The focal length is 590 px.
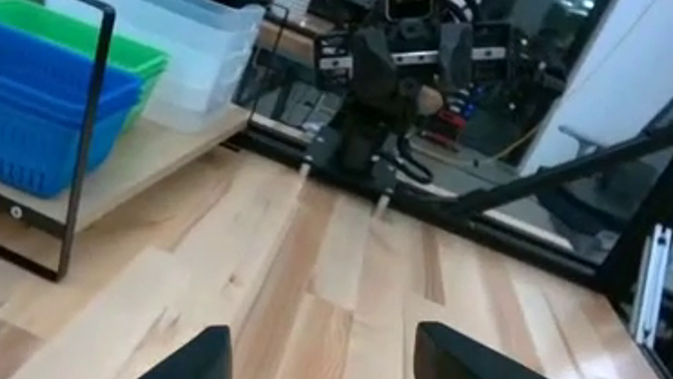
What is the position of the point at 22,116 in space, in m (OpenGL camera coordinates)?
(-0.189, 0.044, -0.339)

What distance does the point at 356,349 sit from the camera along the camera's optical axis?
0.441 metres

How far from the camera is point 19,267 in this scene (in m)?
0.367

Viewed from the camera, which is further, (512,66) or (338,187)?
(338,187)

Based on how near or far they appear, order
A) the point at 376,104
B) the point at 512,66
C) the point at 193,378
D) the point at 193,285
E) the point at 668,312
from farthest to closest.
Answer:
the point at 668,312
the point at 376,104
the point at 512,66
the point at 193,285
the point at 193,378

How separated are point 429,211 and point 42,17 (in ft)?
1.654

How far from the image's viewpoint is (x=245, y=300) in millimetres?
441

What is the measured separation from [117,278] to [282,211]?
250 millimetres

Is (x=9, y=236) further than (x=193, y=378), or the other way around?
(x=9, y=236)

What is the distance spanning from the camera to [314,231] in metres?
0.615

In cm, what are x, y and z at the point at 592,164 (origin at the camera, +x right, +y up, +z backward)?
(30.6, 2.8, -75.5)

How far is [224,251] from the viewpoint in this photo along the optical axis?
497 millimetres

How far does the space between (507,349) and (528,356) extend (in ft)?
0.069

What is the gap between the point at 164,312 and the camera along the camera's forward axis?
1.264ft

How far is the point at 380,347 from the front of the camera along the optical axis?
0.457 m

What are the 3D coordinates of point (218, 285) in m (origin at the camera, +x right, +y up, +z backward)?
(-0.092, -0.074, -0.445)

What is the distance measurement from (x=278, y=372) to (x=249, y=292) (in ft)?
0.300

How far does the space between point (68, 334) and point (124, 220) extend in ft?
0.535

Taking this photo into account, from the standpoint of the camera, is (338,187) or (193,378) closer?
(193,378)

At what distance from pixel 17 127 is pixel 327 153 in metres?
0.476

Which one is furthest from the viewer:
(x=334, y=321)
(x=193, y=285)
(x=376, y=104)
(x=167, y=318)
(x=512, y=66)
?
(x=376, y=104)

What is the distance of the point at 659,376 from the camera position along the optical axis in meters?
0.625

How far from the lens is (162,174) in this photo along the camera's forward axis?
1.646 ft
